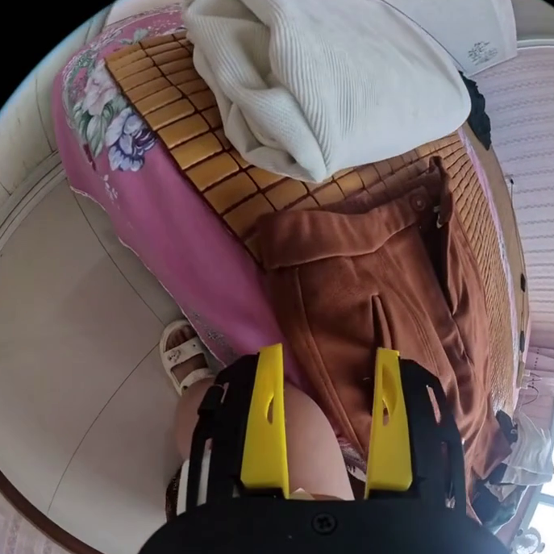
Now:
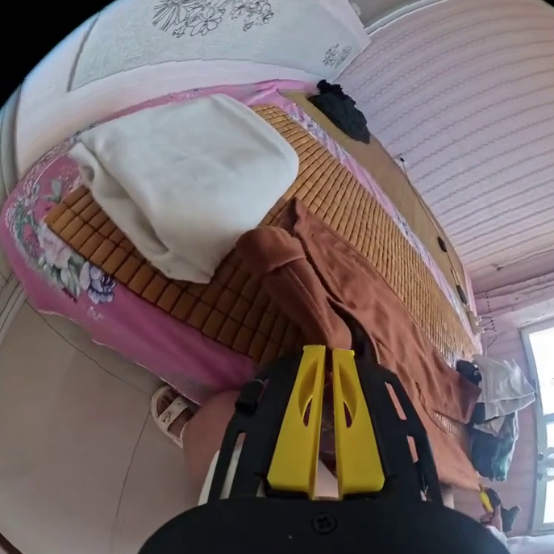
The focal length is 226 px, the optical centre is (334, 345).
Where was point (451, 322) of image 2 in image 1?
[508, 368]
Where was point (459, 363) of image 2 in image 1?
[499, 413]
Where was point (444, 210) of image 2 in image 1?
[534, 248]
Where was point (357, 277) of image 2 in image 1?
[468, 280]
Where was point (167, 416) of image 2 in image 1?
[175, 355]
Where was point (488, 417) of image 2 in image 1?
[503, 480]
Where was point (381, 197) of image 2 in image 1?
[492, 209]
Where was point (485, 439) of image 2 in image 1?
[489, 500]
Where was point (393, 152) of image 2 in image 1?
[505, 170]
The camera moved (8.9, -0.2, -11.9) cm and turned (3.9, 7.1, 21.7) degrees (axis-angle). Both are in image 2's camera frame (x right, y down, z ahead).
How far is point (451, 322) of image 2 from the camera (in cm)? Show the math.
Match in image 1: (508, 368)
Lens distortion: too large to triangulate
Depth ≈ 115.0 cm
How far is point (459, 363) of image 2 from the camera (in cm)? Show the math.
Match in image 1: (499, 413)
Lens distortion: too large to triangulate
Depth ≈ 106.2 cm
